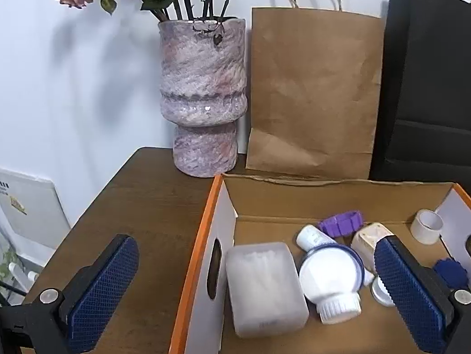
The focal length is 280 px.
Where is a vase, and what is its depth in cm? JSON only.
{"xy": [203, 84], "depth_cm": 35.0}
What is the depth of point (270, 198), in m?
0.336
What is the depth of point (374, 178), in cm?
42.7
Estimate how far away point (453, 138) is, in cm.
36.2
